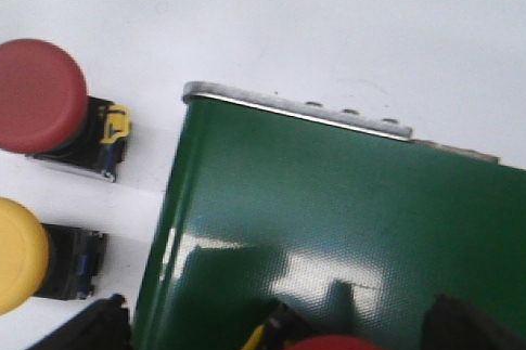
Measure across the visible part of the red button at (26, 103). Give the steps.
Actual size ~ 3.8 cm
Edge pixels: (26, 39), (26, 153)
Size in the image = 153 - 39 = 114 px
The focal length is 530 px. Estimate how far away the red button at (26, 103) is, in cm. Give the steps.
Distance = focal length * actual size / size in the image = 530 * 3.8 / 114 = 17.7 cm
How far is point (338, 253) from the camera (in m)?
0.182
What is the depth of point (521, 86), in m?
0.269
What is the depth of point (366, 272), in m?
0.182
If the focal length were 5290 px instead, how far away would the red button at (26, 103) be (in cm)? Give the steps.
Distance = focal length * actual size / size in the image = 5290 * 3.8 / 114 = 176.3 cm
